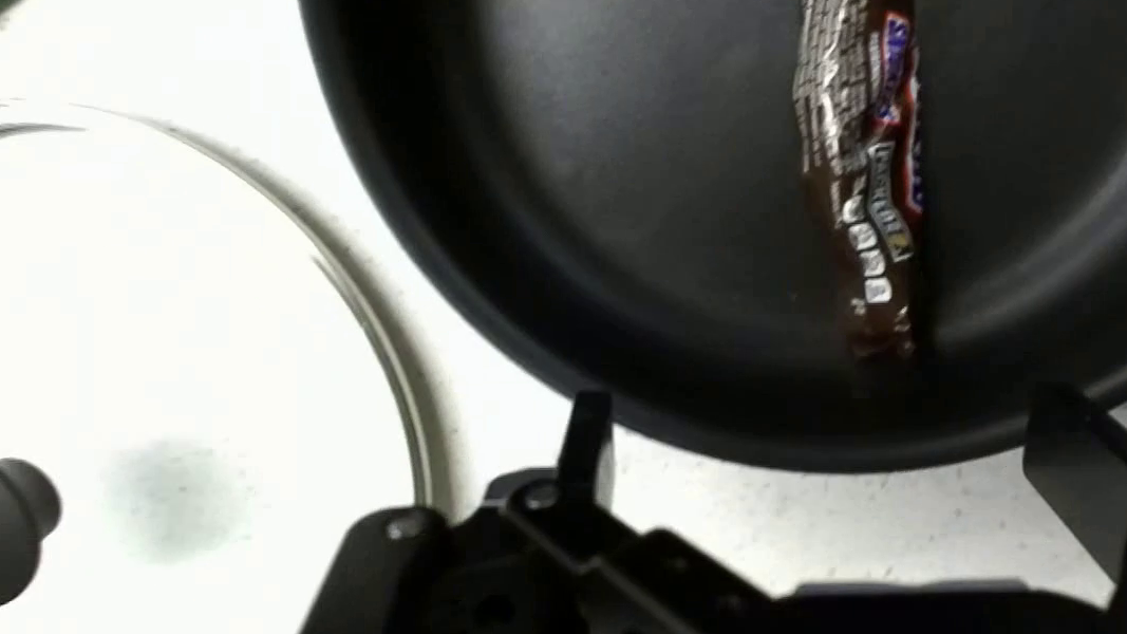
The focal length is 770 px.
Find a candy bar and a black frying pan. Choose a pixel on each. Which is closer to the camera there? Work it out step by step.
Candy bar: pixel (862, 161), depth ≈ 22.4 cm
Black frying pan: pixel (627, 108), depth ≈ 25.2 cm
Compare the depths: 22.4 < 25.2
Closer to the camera: candy bar
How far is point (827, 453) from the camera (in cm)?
22.5
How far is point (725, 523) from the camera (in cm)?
29.2
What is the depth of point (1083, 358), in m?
0.219
